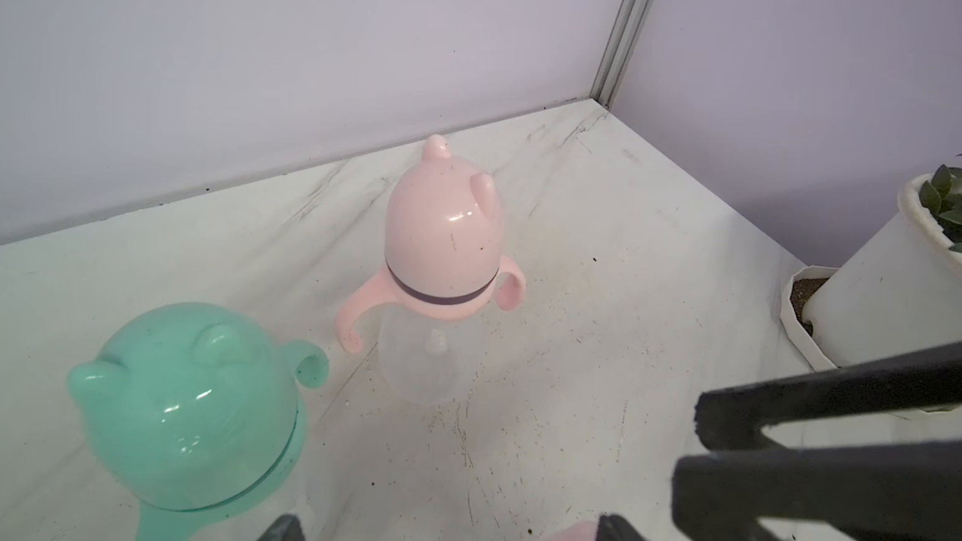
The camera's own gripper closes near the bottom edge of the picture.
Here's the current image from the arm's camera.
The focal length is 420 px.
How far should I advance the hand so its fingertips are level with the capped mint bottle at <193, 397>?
4.7 centimeters in the pointing direction.
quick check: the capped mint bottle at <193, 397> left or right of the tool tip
For the capped mint bottle at <193, 397>, it's left.
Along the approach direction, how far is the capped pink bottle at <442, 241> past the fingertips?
About 13.4 centimeters along the axis.
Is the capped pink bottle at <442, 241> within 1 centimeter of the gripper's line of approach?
No.
